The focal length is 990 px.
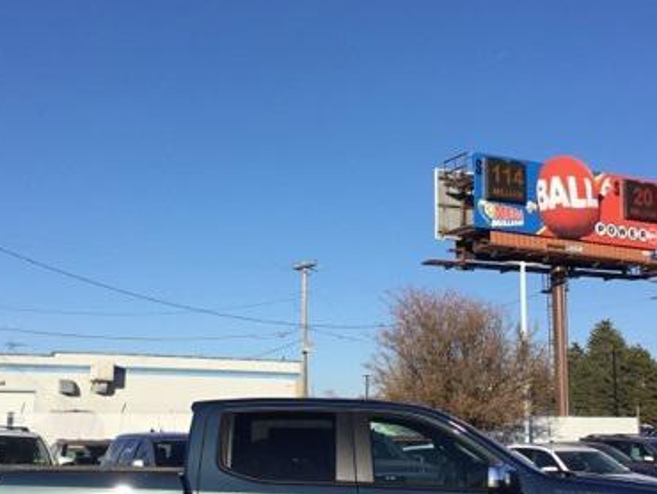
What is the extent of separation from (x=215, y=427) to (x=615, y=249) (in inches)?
1731

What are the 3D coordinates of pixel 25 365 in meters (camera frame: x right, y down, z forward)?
(-16.47, 6.43, 53.67)

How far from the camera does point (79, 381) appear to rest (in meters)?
54.5

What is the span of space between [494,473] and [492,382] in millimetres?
31380

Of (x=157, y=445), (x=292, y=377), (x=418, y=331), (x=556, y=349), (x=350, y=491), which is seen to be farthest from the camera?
(x=292, y=377)

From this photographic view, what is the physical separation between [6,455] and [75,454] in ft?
16.7

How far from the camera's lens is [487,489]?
20.6ft

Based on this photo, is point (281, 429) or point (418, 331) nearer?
point (281, 429)

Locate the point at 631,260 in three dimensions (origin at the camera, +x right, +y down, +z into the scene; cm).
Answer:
(1465, 66, 4822)

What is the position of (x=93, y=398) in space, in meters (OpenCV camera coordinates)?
(-13.09, 8.45, 54.87)

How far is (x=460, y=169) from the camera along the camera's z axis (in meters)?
45.0

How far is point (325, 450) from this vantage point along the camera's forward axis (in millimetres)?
6529

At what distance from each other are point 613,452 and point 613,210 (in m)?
27.3

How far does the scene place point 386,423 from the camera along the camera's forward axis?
21.6ft

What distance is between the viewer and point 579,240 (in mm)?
47030

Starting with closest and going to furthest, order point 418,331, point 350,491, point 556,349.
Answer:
point 350,491, point 418,331, point 556,349

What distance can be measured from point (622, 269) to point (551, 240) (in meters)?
5.61

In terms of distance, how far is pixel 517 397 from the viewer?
3669 centimetres

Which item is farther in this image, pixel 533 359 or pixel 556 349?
pixel 556 349

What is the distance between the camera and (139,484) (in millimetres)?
6420

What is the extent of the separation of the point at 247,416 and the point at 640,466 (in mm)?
17427

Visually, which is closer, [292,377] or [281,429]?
[281,429]

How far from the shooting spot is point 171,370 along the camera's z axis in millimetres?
57948
